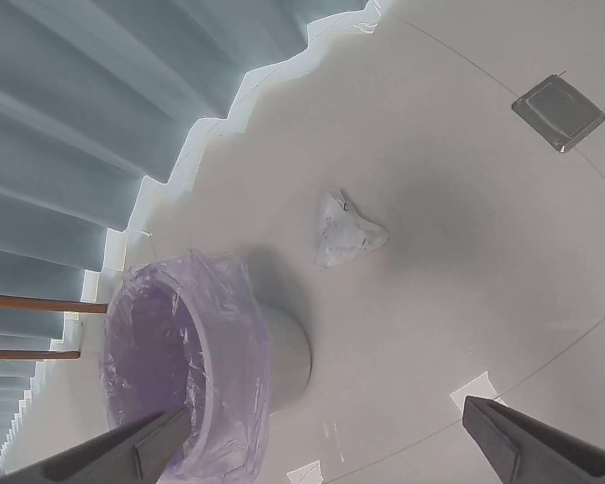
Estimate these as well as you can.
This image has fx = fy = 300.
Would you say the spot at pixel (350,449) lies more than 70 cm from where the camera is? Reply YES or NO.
NO.
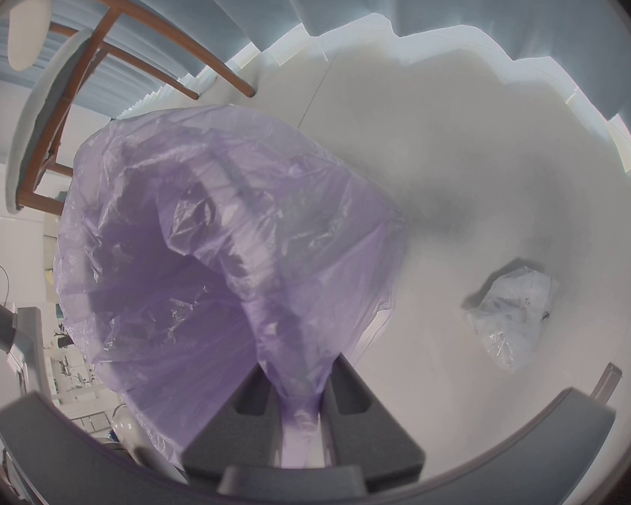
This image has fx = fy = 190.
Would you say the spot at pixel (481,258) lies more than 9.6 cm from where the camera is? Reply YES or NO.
YES.
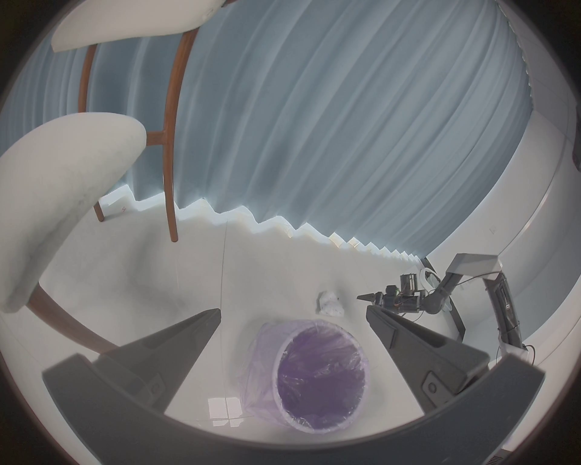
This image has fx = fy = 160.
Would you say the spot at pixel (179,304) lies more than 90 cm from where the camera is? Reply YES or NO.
NO.
